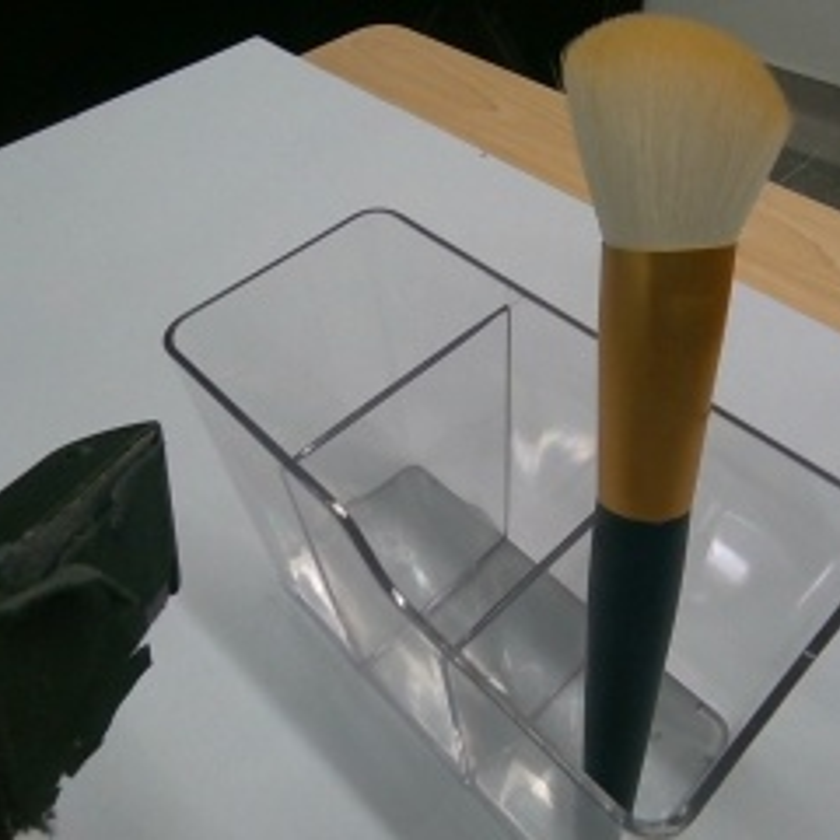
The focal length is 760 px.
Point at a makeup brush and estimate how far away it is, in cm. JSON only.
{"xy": [680, 117], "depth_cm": 10.1}
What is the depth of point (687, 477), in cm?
12.7
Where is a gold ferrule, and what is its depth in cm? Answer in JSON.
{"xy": [666, 288], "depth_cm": 11.4}
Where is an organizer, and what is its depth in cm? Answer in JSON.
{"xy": [372, 439], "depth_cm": 15.3}
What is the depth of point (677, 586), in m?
0.137
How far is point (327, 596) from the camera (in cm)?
18.2
